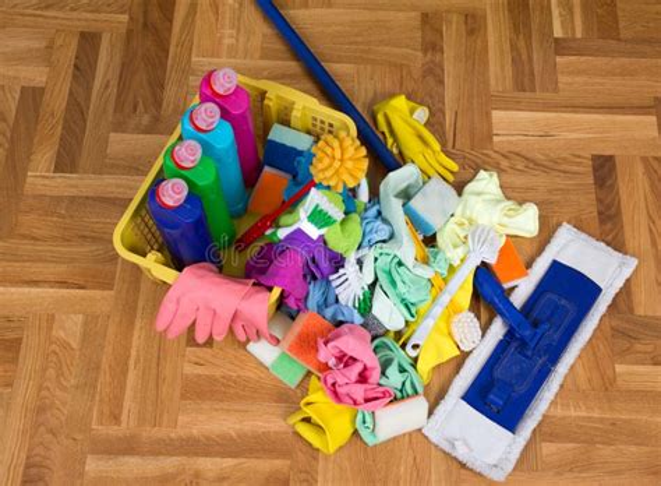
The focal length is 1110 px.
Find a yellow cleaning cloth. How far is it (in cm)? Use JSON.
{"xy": [442, 326], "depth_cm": 183.6}
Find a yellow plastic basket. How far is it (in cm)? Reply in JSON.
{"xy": [264, 115], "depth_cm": 187.1}
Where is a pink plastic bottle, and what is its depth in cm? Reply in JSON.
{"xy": [234, 116], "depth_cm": 168.2}
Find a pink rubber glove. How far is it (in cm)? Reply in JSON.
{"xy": [212, 306], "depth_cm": 168.7}
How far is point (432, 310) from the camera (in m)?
1.816
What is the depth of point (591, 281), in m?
1.874
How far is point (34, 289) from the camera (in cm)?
187.2
